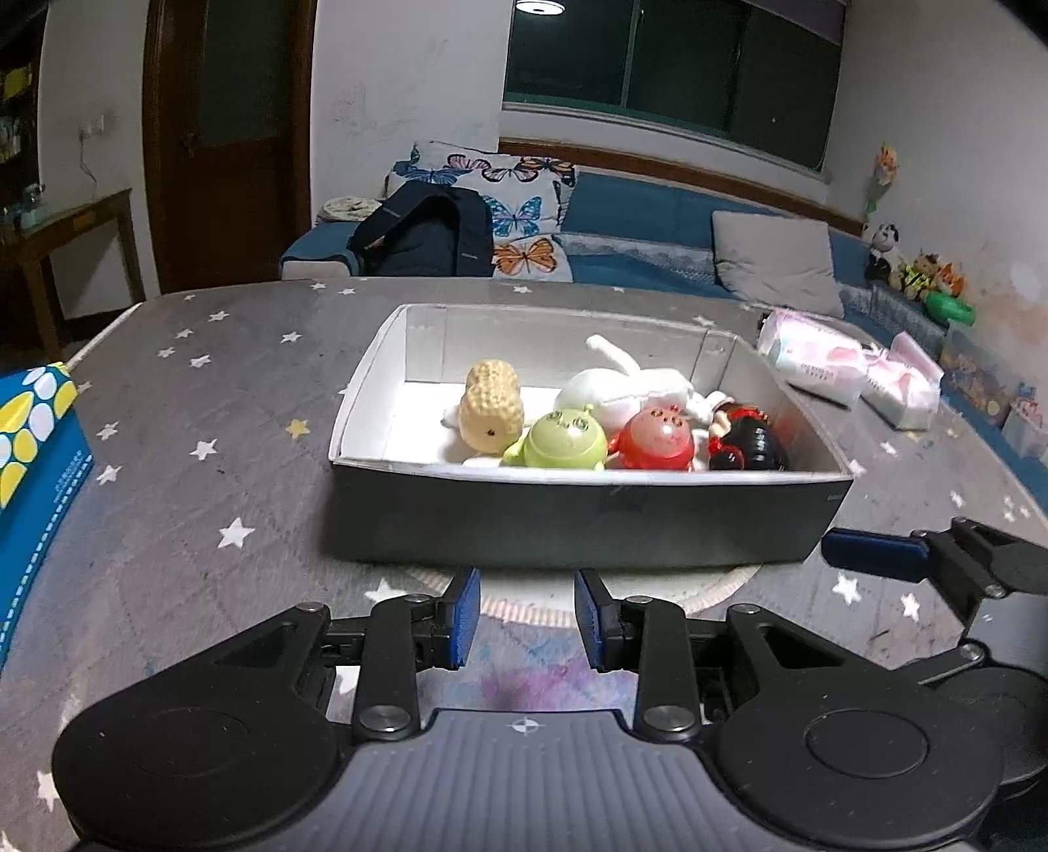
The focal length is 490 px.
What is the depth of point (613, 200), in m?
1.738
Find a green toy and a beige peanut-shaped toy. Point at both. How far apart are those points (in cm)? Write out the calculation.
Green toy: at (561, 443), depth ≈ 27.3 cm
Beige peanut-shaped toy: at (492, 407), depth ≈ 28.4 cm
Offset in the image plane ≈ 4.5 cm
Depth offset = 28.4 - 27.3 = 1.1 cm
Distance = √(offset in the image plane² + depth offset²) = √(4.5² + 1.1²) = 4.6 cm
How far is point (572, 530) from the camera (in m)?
0.237
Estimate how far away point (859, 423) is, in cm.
43.4
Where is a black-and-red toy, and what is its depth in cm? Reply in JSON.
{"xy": [747, 440], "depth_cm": 28.6}
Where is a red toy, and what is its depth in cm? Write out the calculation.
Pixel: (655, 440)
Edge pixels: (617, 437), (693, 437)
Span in the image = 693 - 617 = 76 px
Real span ≈ 4.8 cm
Depth = focal length × real span / span in the image = 490 × 4.8 / 76 = 30.9 cm
